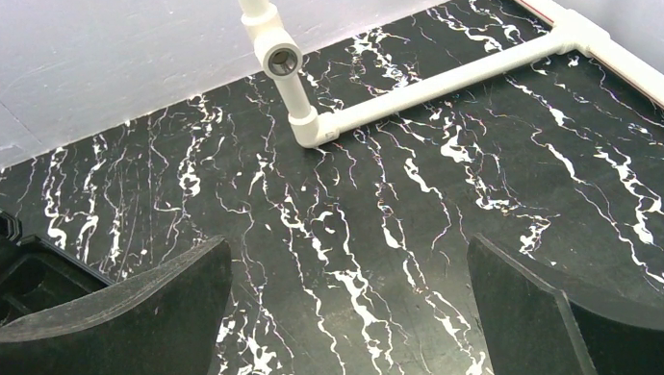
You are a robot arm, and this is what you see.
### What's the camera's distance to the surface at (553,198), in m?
0.40 meters

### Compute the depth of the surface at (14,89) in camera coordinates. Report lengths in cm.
57 centimeters

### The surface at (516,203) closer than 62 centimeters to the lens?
yes

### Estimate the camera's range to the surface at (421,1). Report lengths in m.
0.65 meters

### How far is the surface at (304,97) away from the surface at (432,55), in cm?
22 centimeters

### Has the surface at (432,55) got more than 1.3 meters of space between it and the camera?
no

